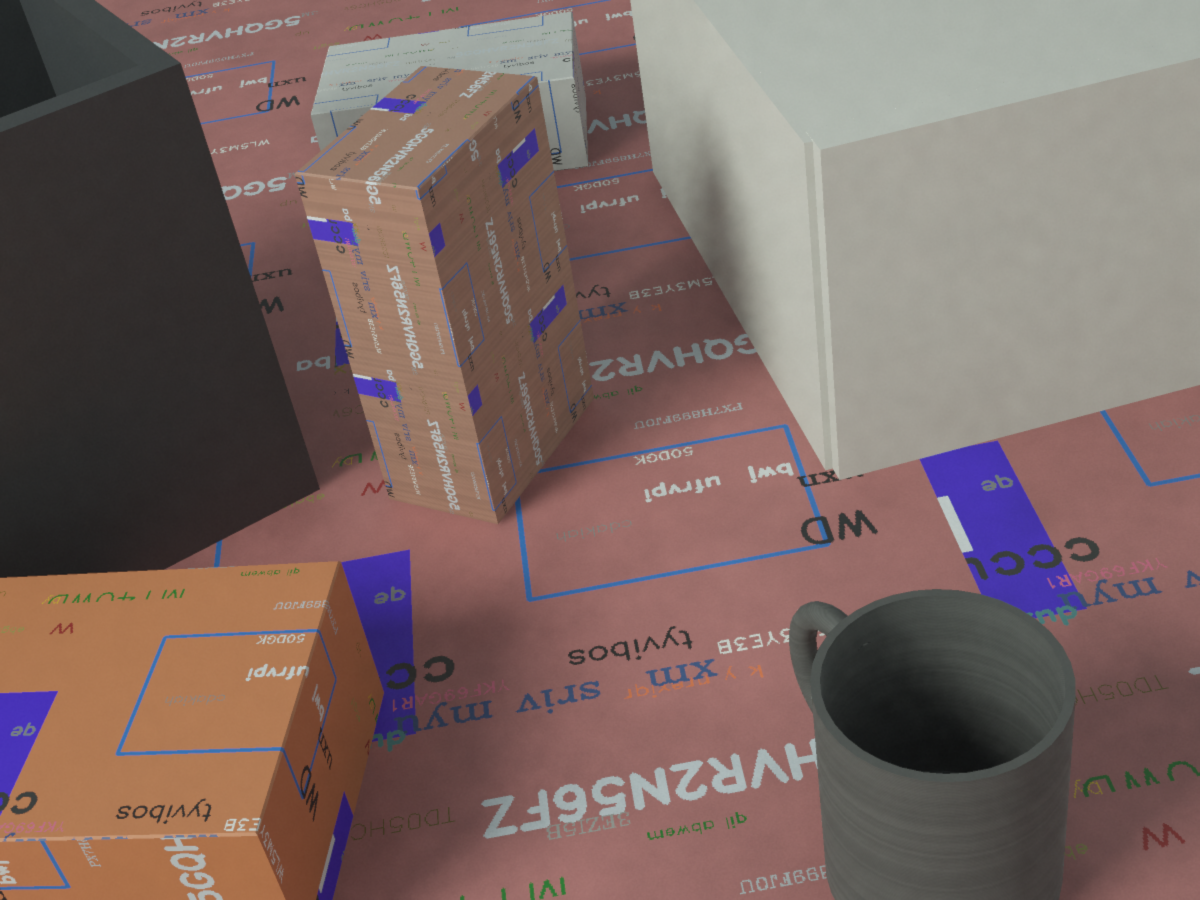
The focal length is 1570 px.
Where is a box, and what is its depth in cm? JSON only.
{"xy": [452, 286], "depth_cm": 63.9}
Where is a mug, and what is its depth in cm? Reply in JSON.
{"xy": [940, 717], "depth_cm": 54.7}
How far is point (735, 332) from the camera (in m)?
0.80
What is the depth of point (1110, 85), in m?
0.61
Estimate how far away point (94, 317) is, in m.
0.64
